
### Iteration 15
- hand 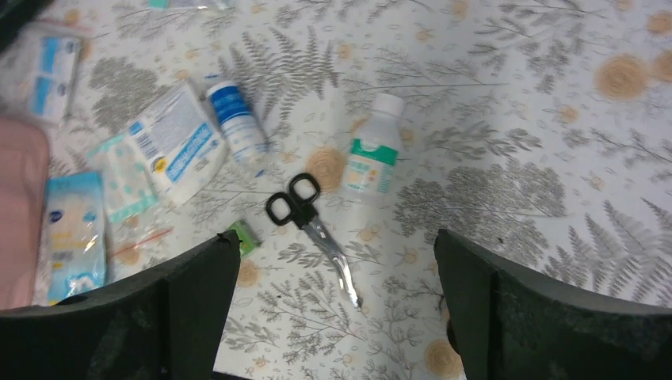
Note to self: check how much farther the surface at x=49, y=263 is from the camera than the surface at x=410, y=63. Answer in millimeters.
85 millimetres


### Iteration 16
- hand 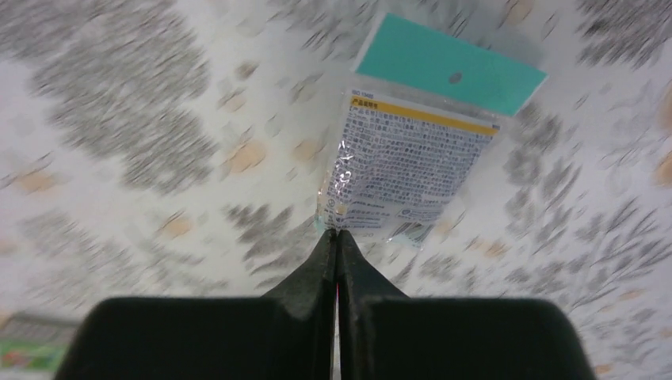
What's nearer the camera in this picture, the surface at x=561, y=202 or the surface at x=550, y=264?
the surface at x=561, y=202

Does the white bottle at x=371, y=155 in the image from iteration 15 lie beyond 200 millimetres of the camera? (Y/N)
Y


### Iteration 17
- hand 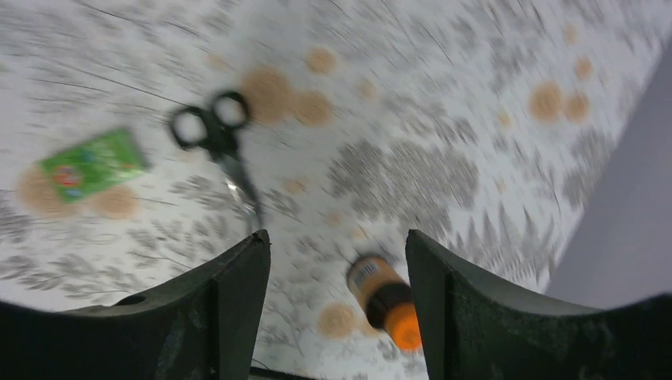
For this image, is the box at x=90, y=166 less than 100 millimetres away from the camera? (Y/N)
N

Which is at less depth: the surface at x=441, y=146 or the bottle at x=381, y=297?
the bottle at x=381, y=297

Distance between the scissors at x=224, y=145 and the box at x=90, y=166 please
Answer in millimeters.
92 millimetres


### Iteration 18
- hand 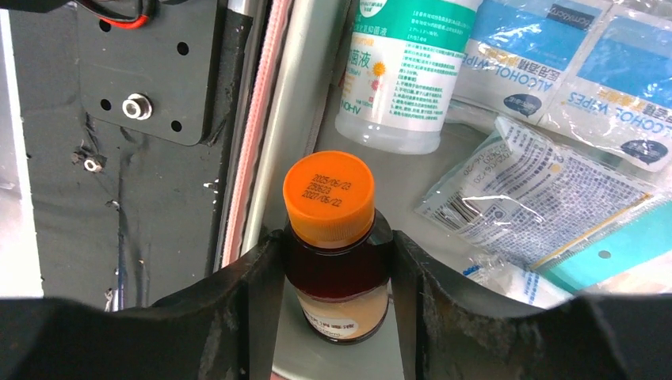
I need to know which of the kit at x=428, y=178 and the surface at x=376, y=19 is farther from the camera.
the kit at x=428, y=178


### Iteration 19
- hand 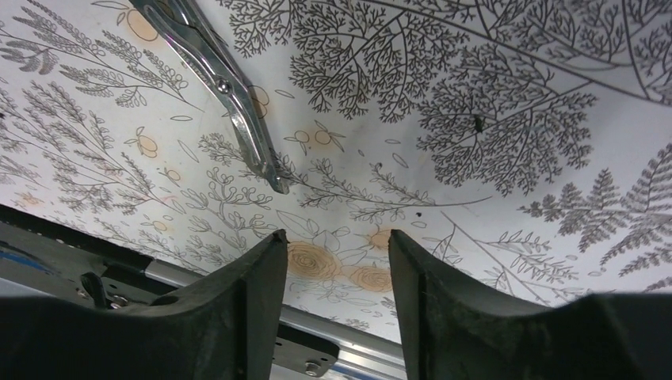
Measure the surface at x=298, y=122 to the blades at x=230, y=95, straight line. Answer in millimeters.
29 millimetres

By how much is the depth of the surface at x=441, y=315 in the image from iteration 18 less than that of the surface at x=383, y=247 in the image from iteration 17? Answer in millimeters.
263 millimetres

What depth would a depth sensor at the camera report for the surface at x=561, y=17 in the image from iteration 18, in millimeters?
131 millimetres


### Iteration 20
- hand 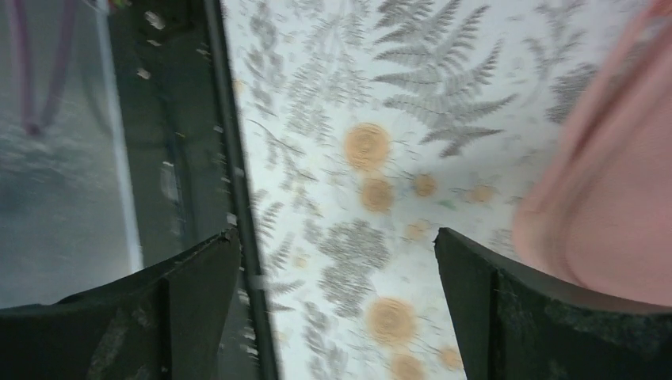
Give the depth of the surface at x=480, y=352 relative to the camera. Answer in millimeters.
101 millimetres

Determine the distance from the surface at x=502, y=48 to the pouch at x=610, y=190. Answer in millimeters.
128 millimetres

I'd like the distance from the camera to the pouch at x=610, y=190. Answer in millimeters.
237 millimetres

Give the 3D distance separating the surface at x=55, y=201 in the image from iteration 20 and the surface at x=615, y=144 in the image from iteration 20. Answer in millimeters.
546 millimetres

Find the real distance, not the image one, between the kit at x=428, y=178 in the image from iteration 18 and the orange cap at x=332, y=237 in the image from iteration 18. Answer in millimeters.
96 millimetres

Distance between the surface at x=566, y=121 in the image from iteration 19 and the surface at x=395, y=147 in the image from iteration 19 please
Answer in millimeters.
59 millimetres

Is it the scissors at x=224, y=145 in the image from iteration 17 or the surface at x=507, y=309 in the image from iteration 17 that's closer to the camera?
the surface at x=507, y=309 in the image from iteration 17

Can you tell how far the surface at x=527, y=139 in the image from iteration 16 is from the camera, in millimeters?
156 millimetres

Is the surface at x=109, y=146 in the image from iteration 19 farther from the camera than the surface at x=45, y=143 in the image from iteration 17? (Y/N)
N

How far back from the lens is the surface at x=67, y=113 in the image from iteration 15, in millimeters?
408 millimetres

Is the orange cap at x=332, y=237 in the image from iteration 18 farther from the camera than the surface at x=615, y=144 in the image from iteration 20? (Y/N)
N

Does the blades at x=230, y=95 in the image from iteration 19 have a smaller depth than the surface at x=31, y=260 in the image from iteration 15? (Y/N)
Y

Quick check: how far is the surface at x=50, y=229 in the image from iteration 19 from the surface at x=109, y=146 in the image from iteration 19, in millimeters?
136 millimetres

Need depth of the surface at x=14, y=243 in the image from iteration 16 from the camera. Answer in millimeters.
175 millimetres

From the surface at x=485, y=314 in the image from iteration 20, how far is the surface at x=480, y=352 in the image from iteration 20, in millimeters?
13 millimetres

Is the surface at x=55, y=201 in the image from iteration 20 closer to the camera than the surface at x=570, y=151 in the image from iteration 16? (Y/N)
N

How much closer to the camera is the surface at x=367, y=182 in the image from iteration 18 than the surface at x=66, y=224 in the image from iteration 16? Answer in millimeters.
62 millimetres

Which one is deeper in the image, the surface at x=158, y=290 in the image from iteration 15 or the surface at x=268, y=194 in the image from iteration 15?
the surface at x=268, y=194 in the image from iteration 15

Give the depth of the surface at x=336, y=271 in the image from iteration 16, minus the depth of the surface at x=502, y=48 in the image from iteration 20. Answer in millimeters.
-157 millimetres

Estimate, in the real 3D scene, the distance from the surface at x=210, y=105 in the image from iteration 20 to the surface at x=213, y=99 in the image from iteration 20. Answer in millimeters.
6 millimetres

